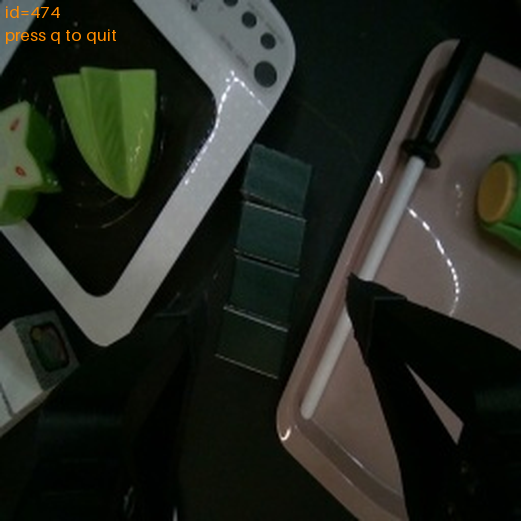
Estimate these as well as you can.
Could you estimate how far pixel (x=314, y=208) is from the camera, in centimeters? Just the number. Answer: 26.5
